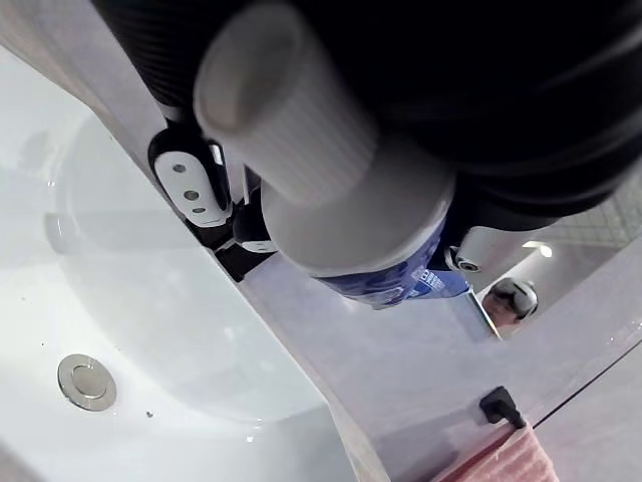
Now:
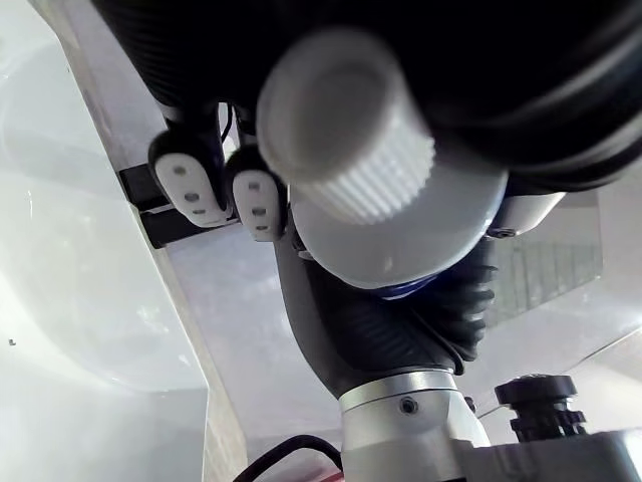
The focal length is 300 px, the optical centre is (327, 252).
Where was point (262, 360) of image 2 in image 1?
[363, 361]
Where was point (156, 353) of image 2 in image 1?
[273, 384]
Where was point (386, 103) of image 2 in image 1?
moved
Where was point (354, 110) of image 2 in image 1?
moved
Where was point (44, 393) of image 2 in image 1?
[190, 449]
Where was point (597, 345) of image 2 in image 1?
out of view
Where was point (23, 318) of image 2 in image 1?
[150, 385]
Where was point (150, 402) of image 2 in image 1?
[282, 431]
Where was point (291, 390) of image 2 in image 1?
[399, 382]
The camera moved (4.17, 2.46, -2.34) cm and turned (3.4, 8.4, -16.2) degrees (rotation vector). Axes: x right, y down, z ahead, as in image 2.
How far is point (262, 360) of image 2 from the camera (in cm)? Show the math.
In image 1: (363, 361)
Lens distortion: small
Without the rotation = (363, 361) rotated by (-3.4, -8.4, 16.2) degrees = (285, 381)
Shift in x = 285 - 262 = 23 px
Pixels from centre = 285 - 327 = -42 px
Depth = (focal length · move right - pixels from centre · move ahead) / shift = (300 · 4.17 - (-42) · (-2.34)) / 23 = (1251 - 98.28) / 23 = 1152.72 / 23 = 50.1 cm
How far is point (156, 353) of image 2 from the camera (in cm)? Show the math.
In image 1: (273, 384)
Lens distortion: small
Without the rotation = (273, 384) rotated by (-3.4, -8.4, 16.2) degrees = (184, 384)
Shift in y = 384 - 353 = 31 px
Pixels from centre = 384 - 252 = 132 px
Depth = (focal length · move down - pixels from centre · move ahead) / shift = (300 · 2.46 - 132 · (-2.34)) / 31 = (738 - (-308.88)) / 31 = 1046.88 / 31 = 33.8 cm
